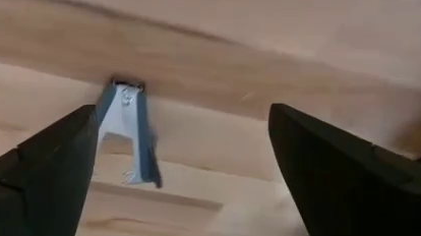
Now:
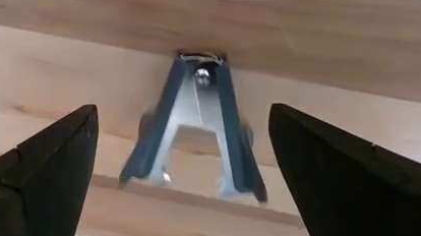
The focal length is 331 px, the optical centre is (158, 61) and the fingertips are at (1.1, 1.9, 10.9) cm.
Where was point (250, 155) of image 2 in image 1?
[153, 154]
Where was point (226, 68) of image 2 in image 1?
[144, 94]
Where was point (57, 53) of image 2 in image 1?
[4, 76]
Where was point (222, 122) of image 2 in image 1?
[137, 131]
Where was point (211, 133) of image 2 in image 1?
[129, 138]
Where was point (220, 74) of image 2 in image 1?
[139, 98]
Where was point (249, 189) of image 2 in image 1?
[151, 179]
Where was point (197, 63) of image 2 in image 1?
[124, 89]
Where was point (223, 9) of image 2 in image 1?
[142, 56]
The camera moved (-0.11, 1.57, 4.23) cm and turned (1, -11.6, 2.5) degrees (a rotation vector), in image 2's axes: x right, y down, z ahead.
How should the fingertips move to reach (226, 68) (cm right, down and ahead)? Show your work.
In image 1: (144, 94)
Lens distortion: small
Corrected for the turn = (144, 94) rotated by (-1, 11.6, -2.5) degrees = (213, 99)
Parallax in y = 99 - 68 = 31 px
Pixels from centre = 99 - 61 = 38 px
Depth = (focal length × move down - pixels from centre × move ahead) / parallax = (331 × 1.57 - 38 × 4.23) / 31 = (519.67 - 160.74) / 31 = 358.93 / 31 = 11.6 cm
Right of the camera = (x - centre x) × depth / focal length = (226 - 158) × 11.6 / 331 = 2.4 cm
Down from the camera = (y - centre y) × depth / focal length = (68 - 61) × 11.6 / 331 = 0.2 cm
Offset = (right, down, depth) - fingertips = (2.4, 0.2, 11.6) - (1.1, 1.9, 10.9) = (1.3, -1.7, 0.7) cm
Is that point where the fingertips would close? maybe
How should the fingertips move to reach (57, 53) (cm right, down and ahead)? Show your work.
In image 1: (4, 76)
Lens distortion: small
Corrected for the turn = (4, 76) rotated by (-1, 11.6, -2.5) degrees = (80, 85)
Parallax in y = 85 - 53 = 32 px
Pixels from centre = 85 - 61 = 24 px
Depth = (focal length × move down - pixels from centre × move ahead) / parallax = (331 × 1.57 - 24 × 4.23) / 32 = (519.67 - 101.52) / 32 = 418.15 / 32 = 13.1 cm
Right of the camera = (x - centre x) × depth / focal length = (57 - 158) × 13.1 / 331 = -4.0 cm
Down from the camera = (y - centre y) × depth / focal length = (53 - 61) × 13.1 / 331 = -0.3 cm
Offset = (right, down, depth) - fingertips = (-4.0, -0.3, 13.1) - (1.1, 1.9, 10.9) = (-5.1, -2.2, 2.2) cm
Is that point where the fingertips would close? no
